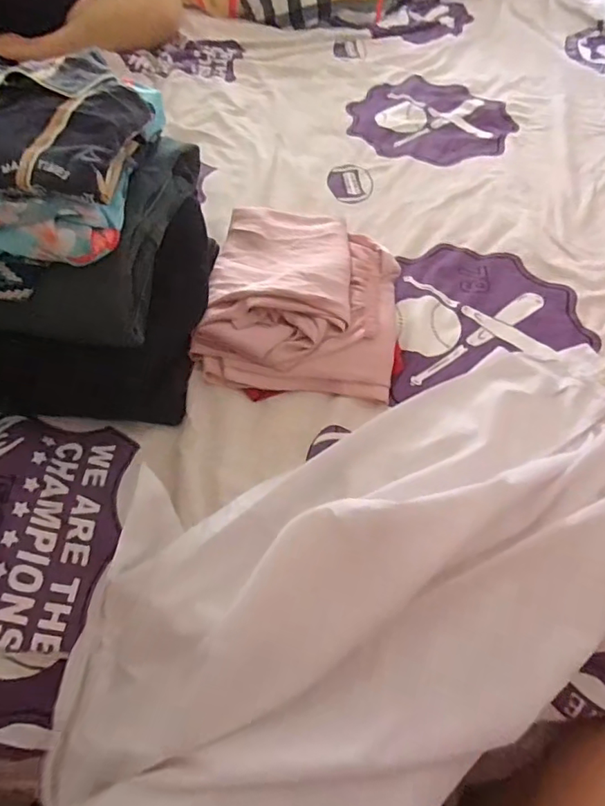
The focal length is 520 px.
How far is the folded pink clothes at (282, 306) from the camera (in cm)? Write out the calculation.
Edges: (194, 336), (398, 336)
True size: about 26.8 cm
Size in pixels = 398 - 194 = 204 px
Distance from the camera = focal length * true size / size in pixels = 520 * 26.8 / 204 = 68.3 cm
